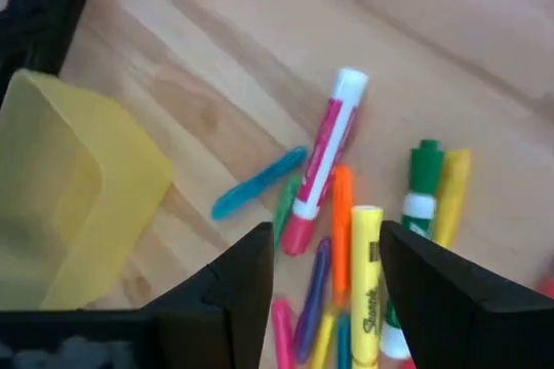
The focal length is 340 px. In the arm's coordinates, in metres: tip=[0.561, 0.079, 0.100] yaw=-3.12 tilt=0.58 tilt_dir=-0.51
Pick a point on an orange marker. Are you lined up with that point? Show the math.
Orange marker: at (341, 236)
Going straight down, the gripper lands at: (401, 204)
Offset right in the picture ≈ -0.035 m
Offset up in the picture ≈ -0.022 m
Picture right, in the arm's axes = (cos(yaw), sin(yaw)) = (cos(-3.12), sin(-3.12)) = (-1.000, -0.022)
Picture up, in the arm's axes = (-sin(yaw), cos(yaw)) = (0.022, -1.000)
Move = offset right × picture right + offset up × picture up = -0.035 × (-1.000, -0.022) + (-0.022) × (0.022, -1.000) = (0.035, 0.023) m
Goal = tip + move = (0.561, 0.079) + (0.035, 0.023) = (0.596, 0.102) m
Length of the move = √(0.035² + 0.023²) = 0.042 m
Lined up (within 0.02 m)? 0.042 ≥ 0.02, so no
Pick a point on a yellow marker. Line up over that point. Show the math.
Yellow marker: at (366, 214)
Going straight down, the gripper lands at: (401, 204)
Offset right in the picture ≈ -0.018 m
Offset up in the picture ≈ -0.007 m
Picture right, in the arm's axes = (cos(yaw), sin(yaw)) = (cos(-3.12), sin(-3.12)) = (-1.000, -0.022)
Picture up, in the arm's axes = (-sin(yaw), cos(yaw)) = (0.022, -1.000)
Move = offset right × picture right + offset up × picture up = -0.018 × (-1.000, -0.022) + (-0.007) × (0.022, -1.000) = (0.018, 0.007) m
Goal = tip + move = (0.561, 0.079) + (0.018, 0.007) = (0.579, 0.086) m
Length of the move = √(0.018² + 0.007²) = 0.019 m
Lined up already (within 0.02 m)? 0.019 < 0.02, so yes
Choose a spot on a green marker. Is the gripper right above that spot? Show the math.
Green marker: at (419, 209)
Going straight down, the gripper lands at: (401, 204)
Offset right in the picture ≈ 0.011 m
Offset up in the picture ≈ -0.001 m
Picture right, in the arm's axes = (cos(yaw), sin(yaw)) = (cos(-3.12), sin(-3.12)) = (-1.000, -0.022)
Picture up, in the arm's axes = (-sin(yaw), cos(yaw)) = (0.022, -1.000)
Move = offset right × picture right + offset up × picture up = 0.011 × (-1.000, -0.022) + (-0.001) × (0.022, -1.000) = (-0.011, 0.001) m
Goal = tip + move = (0.561, 0.079) + (-0.011, 0.001) = (0.550, 0.080) m
Length of the move = √((-0.011)² + 0.001²) = 0.011 m
Lined up (within 0.02 m)? 0.011 < 0.02, so yes
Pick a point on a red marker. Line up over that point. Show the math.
Red marker: at (350, 80)
Going straight down, the gripper lands at: (401, 204)
Offset right in the picture ≈ -0.029 m
Offset up in the picture ≈ 0.072 m
Picture right, in the arm's axes = (cos(yaw), sin(yaw)) = (cos(-3.12), sin(-3.12)) = (-1.000, -0.022)
Picture up, in the arm's axes = (-sin(yaw), cos(yaw)) = (0.022, -1.000)
Move = offset right × picture right + offset up × picture up = -0.029 × (-1.000, -0.022) + 0.072 × (0.022, -1.000) = (0.031, -0.071) m
Goal = tip + move = (0.561, 0.079) + (0.031, -0.071) = (0.592, 0.008) m
Length of the move = √(0.031² + (-0.071)²) = 0.077 m
Lined up already (within 0.02 m)? 0.077 ≥ 0.02, so no
